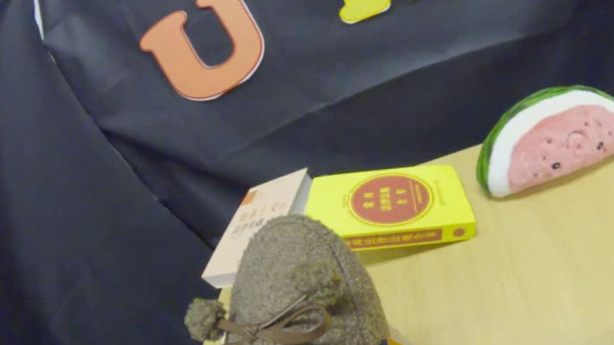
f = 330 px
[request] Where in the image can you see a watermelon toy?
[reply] (554, 139)
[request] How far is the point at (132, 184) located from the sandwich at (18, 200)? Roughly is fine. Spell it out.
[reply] Sandwich not visible.
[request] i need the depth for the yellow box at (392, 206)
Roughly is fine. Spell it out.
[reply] Forty-nine centimetres.
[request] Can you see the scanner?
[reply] No.
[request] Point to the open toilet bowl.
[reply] Open toilet bowl not found.
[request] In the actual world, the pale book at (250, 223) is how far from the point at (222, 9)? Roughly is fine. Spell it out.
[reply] Fifty-eight centimetres.
